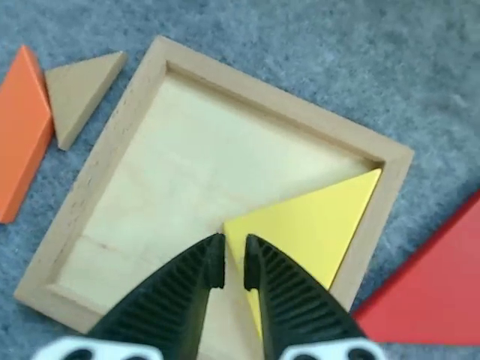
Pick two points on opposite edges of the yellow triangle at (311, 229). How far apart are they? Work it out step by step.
Actual size ≈ 3.6 cm
Opposite edges: (300, 196), (331, 284)
Apparent size = √((331 − 300)² + (284 − 196)²) = 93 px
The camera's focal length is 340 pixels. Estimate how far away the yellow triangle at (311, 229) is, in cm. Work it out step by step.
Distance = focal length × actual size ÷ apparent size = 340 × 3.6 ÷ 93 = 13.2 cm
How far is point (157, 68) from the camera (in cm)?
14.4
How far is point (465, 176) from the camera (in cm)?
14.9
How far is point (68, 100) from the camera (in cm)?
14.1
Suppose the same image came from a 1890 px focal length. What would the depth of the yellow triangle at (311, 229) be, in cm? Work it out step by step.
Distance = focal length × actual size ÷ apparent size = 1890 × 3.6 ÷ 93 = 73.2 cm
